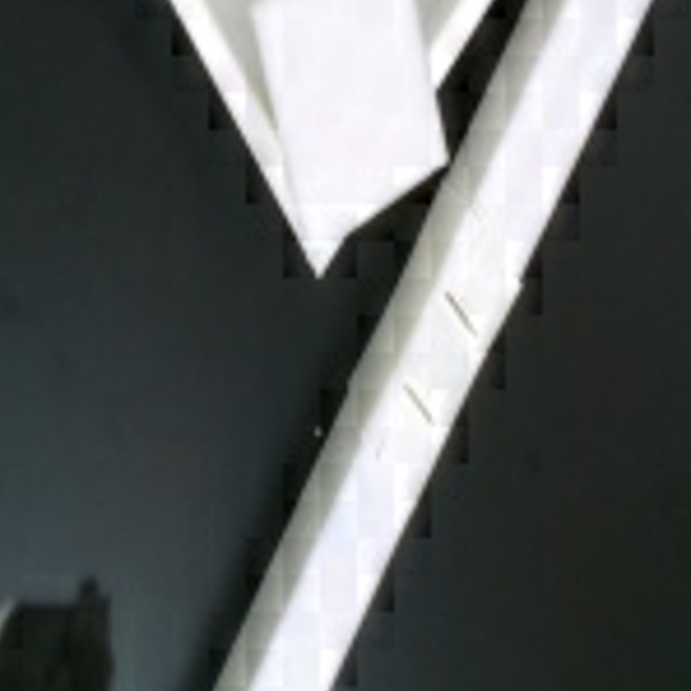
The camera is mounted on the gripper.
How far does the point at (614, 345) lie from the point of view of this shot? Answer in cm. Digits only.
25.3
distance from camera to the point at (95, 336)? Answer in cm. Digits only.
23.4
Is the point at (387, 503) less than 10cm away from where the picture was taken?
Nope.
